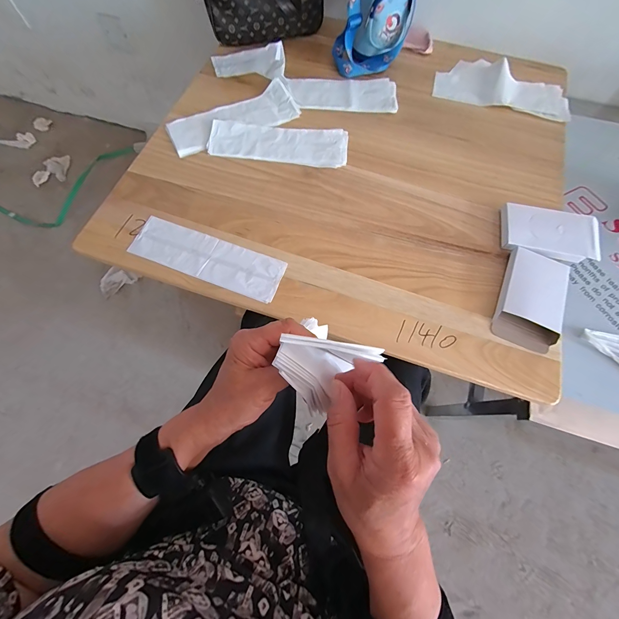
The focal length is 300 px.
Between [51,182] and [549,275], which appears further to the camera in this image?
[51,182]

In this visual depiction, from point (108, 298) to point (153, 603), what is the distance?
1027 mm

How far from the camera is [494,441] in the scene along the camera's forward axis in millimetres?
879

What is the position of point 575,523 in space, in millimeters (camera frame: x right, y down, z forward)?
(719, 577, 811)

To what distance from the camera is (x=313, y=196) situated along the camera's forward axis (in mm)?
528

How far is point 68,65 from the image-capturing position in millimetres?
1040

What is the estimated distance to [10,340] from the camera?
3.228ft

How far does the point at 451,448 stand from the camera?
86.7 cm

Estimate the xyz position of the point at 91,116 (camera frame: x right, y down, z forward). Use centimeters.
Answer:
(-89.4, -79.2, 123.3)

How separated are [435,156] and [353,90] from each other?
230 millimetres

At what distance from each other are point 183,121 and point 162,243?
0.887ft

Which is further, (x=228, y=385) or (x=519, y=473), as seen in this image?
(x=519, y=473)

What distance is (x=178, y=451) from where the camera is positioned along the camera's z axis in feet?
0.836

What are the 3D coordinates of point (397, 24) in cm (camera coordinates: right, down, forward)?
(17.1, -55.6, 58.6)

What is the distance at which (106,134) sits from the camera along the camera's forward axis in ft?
4.010

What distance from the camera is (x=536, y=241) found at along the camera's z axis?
1.639ft

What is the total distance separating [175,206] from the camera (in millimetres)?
513

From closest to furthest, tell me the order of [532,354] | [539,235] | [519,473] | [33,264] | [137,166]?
1. [532,354]
2. [539,235]
3. [137,166]
4. [519,473]
5. [33,264]

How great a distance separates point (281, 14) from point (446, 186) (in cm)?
50.8

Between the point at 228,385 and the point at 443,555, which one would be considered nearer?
the point at 228,385

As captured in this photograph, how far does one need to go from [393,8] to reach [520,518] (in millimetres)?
1217

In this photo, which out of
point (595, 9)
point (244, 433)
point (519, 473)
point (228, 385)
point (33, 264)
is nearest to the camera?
point (228, 385)

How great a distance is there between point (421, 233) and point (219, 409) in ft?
1.409
